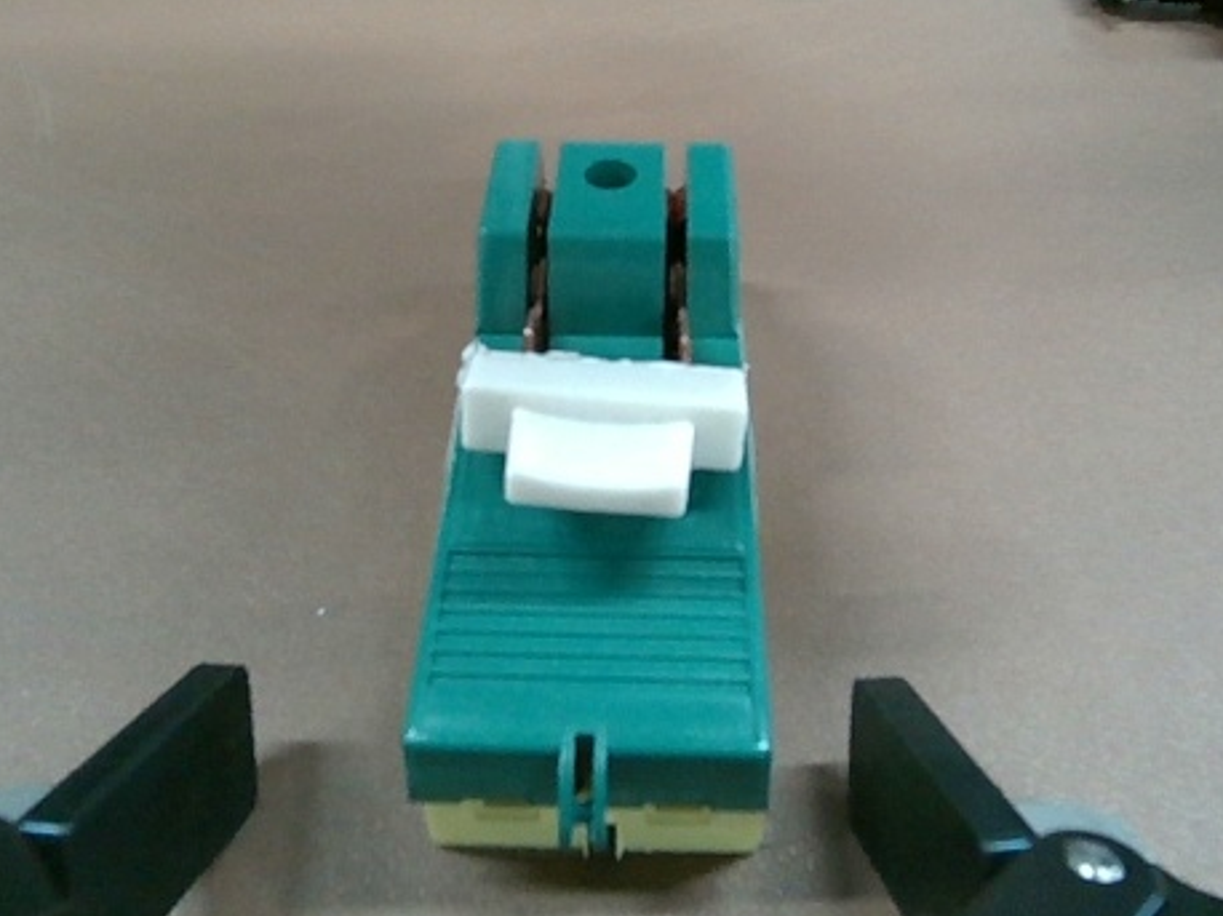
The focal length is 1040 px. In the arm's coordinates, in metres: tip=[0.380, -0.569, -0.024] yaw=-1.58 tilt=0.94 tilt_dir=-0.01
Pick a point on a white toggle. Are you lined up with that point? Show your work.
White toggle: pixel (599, 431)
Where the gripper would land if lowered straight down: (552, 720)
Error right in the picture ≈ 0.009 m
Error up in the picture ≈ 0.010 m
Picture right, in the arm's axes = (cos(yaw), sin(yaw)) = (cos(-1.58), sin(-1.58)) = (-0.009, -1.000)
Picture up, in the arm's axes = (-sin(yaw), cos(yaw)) = (1.000, -0.009)
Move = error right × picture right + error up × picture up = 0.009 × (-0.009, -1.000) + 0.010 × (1.000, -0.009) = (0.010, -0.009) m
Target = tip + move = (0.380, -0.569) + (0.010, -0.009) = (0.390, -0.578) m
Distance to move = √(0.010² + (-0.009)²) = 0.013 m
Lined up (within 0.02 m)? 0.013 < 0.02, so yes
